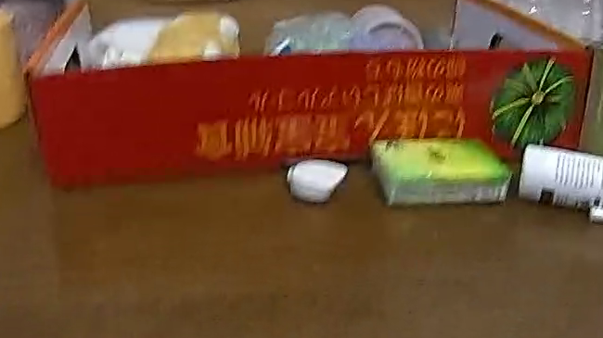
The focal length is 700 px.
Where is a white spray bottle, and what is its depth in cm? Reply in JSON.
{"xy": [596, 183], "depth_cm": 31.1}
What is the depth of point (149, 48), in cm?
46.0
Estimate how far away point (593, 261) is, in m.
0.285
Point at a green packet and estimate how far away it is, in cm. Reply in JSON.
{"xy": [438, 172], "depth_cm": 33.0}
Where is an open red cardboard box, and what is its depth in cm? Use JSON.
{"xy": [303, 107], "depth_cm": 35.8}
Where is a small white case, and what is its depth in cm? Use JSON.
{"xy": [317, 179], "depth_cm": 34.7}
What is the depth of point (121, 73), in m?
0.343
